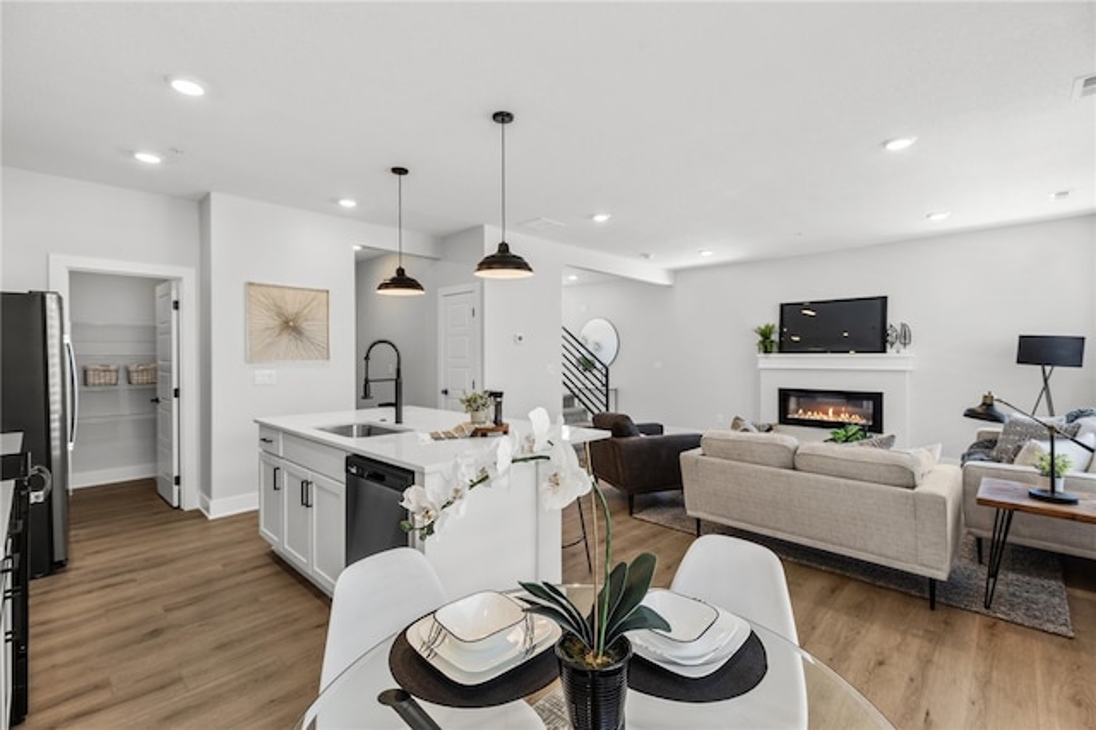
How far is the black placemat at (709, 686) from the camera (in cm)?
105.4
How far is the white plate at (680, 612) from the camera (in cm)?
126.4
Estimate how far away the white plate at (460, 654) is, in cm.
110.4
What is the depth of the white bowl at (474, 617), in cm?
124.5
